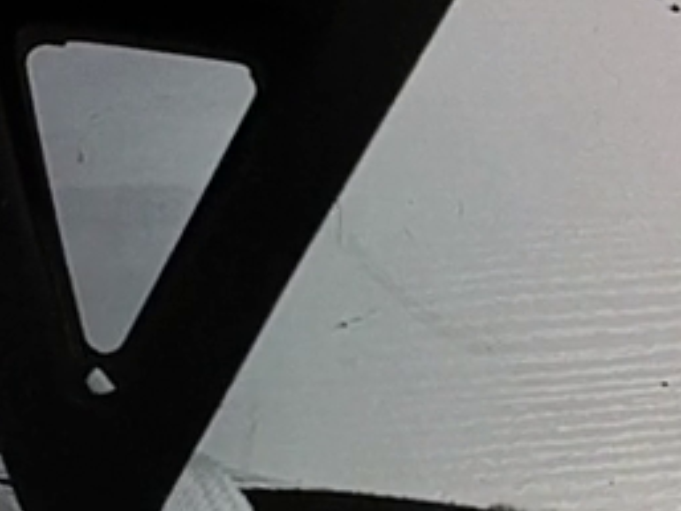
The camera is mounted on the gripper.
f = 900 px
How much deeper does the spot at (499, 43) sit in the image than the spot at (123, 319), in mm? Roughly is fine.
~48 mm
How much deeper does the spot at (483, 27) sit in the image than the spot at (547, 329), in mm? Roughly is fine.
~53 mm
How much deeper does the spot at (608, 83) sit in the image than the spot at (123, 448), in mm? Roughly is fine.
~167 mm
